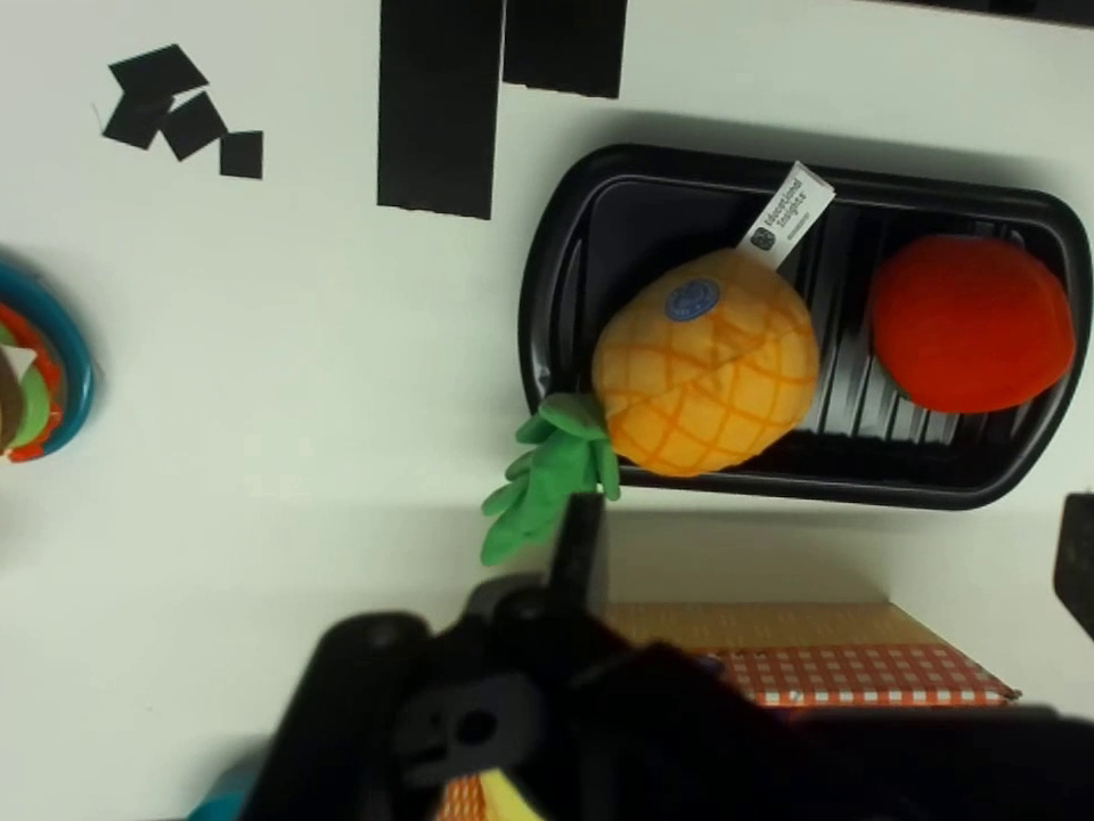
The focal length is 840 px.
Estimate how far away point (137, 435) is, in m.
0.411
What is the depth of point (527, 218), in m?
0.380
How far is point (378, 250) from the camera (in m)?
0.383
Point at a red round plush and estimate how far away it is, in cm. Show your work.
Location: (970, 324)
Edges: (871, 324), (1072, 324)
Apparent size = 1072 - 871 = 201 px
Actual size ≈ 7.9 cm
Distance = focal length × actual size / apparent size = 840 × 7.9 / 201 = 33.0 cm
